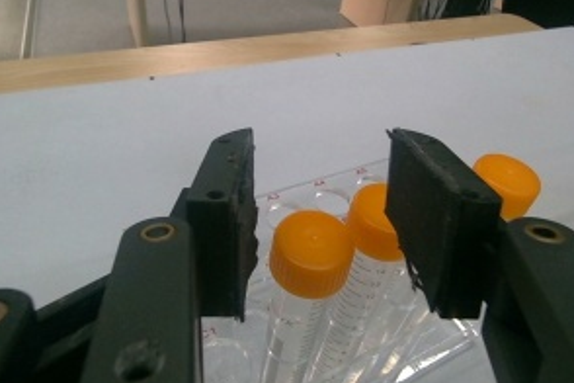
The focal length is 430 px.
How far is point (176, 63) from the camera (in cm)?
45.2
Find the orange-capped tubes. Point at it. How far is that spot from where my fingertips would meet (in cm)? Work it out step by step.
Where the fingertips would meet: at (316, 166), depth ≈ 11.2 cm
Orange-capped tubes: at (311, 253), depth ≈ 10.3 cm
Ahead = object depth - fingertip depth = 10.3 - 11.2 = -0.9 cm
Right of the fingertips ≈ -0.2 cm
Down from the fingertips ≈ 2.1 cm
Straight-line distance = √(ahead² + right² + down²) = √((-0.9)² + (-0.2)² + 2.1²) = 2.3 cm
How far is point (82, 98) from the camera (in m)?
0.351
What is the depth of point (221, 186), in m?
0.082
